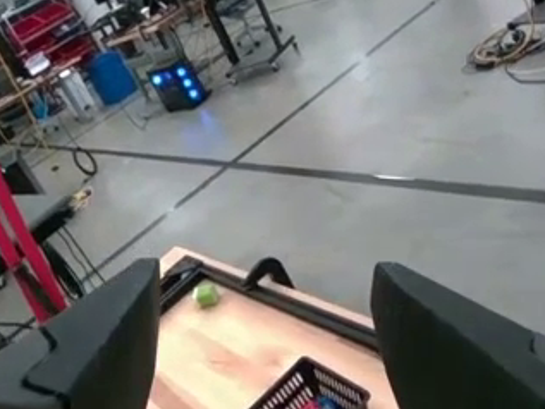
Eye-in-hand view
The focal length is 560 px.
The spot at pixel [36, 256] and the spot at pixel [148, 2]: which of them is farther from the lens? spot at pixel [148, 2]
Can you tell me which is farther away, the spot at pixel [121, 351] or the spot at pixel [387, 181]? spot at pixel [387, 181]
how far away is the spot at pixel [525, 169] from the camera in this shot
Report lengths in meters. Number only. 2.60
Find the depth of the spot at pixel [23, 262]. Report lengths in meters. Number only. 0.41
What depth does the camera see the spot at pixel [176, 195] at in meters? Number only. 3.98
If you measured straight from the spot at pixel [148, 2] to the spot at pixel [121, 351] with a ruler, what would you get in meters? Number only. 6.21
